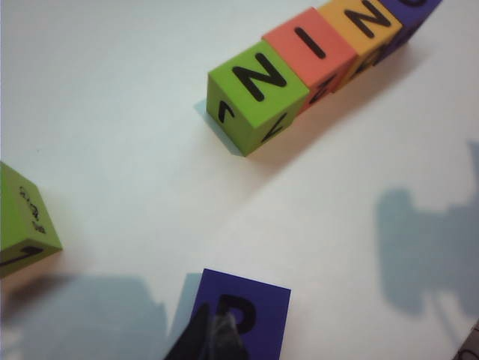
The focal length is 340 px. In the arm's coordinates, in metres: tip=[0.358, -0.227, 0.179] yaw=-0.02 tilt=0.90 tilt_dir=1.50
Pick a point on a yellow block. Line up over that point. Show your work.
Yellow block: at (364, 22)
Going straight down, the gripper lands at: (217, 319)
Offset right in the picture ≈ 0.102 m
Offset up in the picture ≈ 0.211 m
Picture right, in the arm's axes = (cos(yaw), sin(yaw)) = (cos(-0.02), sin(-0.02)) = (1.000, -0.020)
Picture up, in the arm's axes = (-sin(yaw), cos(yaw)) = (0.020, 1.000)
Move = offset right × picture right + offset up × picture up = 0.102 × (1.000, -0.020) + 0.211 × (0.020, 1.000) = (0.106, 0.209) m
Goal = tip + move = (0.358, -0.227) + (0.106, 0.209) = (0.464, -0.018) m
Distance to move = √(0.106² + 0.209²) = 0.234 m
Lined up already (within 0.02 m)? 0.234 ≥ 0.02, so no
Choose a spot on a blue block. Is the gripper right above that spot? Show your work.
Blue block: at (263, 303)
Going straight down, the gripper lands at: (217, 319)
Offset right in the picture ≈ 0.026 m
Offset up in the picture ≈ 0.009 m
Picture right, in the arm's axes = (cos(yaw), sin(yaw)) = (cos(-0.02), sin(-0.02)) = (1.000, -0.020)
Picture up, in the arm's axes = (-sin(yaw), cos(yaw)) = (0.020, 1.000)
Move = offset right × picture right + offset up × picture up = 0.026 × (1.000, -0.020) + 0.009 × (0.020, 1.000) = (0.026, 0.008) m
Goal = tip + move = (0.358, -0.227) + (0.026, 0.008) = (0.384, -0.219) m
Distance to move = √(0.026² + 0.008²) = 0.027 m
Lined up (within 0.02 m)? 0.027 ≥ 0.02, so no
